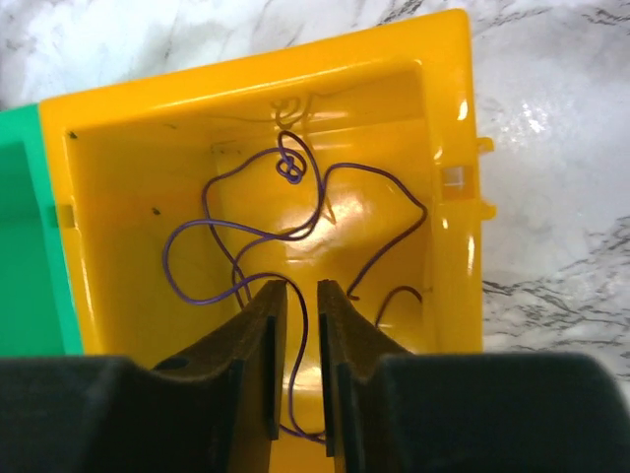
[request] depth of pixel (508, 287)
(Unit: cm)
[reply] 15.3 centimeters.
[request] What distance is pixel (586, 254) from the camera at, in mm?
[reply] 143 millimeters.
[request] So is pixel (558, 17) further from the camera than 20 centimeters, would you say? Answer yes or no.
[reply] No.
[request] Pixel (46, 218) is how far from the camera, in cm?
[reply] 12.1 centimeters.
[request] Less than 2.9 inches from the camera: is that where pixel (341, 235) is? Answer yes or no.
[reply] No.
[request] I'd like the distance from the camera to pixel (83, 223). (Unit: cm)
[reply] 11.6 centimeters.
